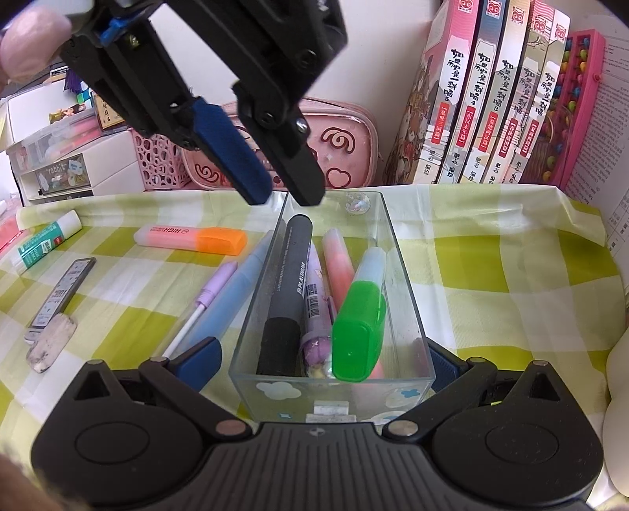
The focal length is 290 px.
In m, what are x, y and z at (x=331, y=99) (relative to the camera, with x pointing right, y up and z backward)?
(0.018, 0.219, -0.321)

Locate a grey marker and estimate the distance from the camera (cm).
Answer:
(291, 275), 16.5 cm

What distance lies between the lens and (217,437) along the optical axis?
5.2cm

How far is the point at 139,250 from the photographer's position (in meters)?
0.24

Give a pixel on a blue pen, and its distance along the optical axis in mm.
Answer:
(232, 291), 181 mm

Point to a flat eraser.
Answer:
(63, 291)

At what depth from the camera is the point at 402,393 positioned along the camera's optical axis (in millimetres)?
98

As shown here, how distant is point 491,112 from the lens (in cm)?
15.6

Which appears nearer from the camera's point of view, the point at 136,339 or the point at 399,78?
the point at 136,339

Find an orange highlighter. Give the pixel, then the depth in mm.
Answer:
[193,238], 230 mm

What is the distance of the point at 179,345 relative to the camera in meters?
0.15

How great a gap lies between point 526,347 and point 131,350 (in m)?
0.25

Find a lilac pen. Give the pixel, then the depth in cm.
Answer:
(214, 283), 18.6 cm

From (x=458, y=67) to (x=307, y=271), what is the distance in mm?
177

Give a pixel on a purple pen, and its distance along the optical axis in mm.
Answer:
(317, 299), 163 mm

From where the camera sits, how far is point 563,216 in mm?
159

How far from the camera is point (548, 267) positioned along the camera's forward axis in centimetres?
17.8

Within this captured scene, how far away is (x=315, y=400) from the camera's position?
0.10 metres

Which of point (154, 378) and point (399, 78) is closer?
point (154, 378)

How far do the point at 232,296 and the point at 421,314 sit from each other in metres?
0.12

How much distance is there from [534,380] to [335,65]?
0.37 metres

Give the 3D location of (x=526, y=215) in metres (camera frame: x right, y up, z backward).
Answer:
(0.165, 0.046, -0.187)
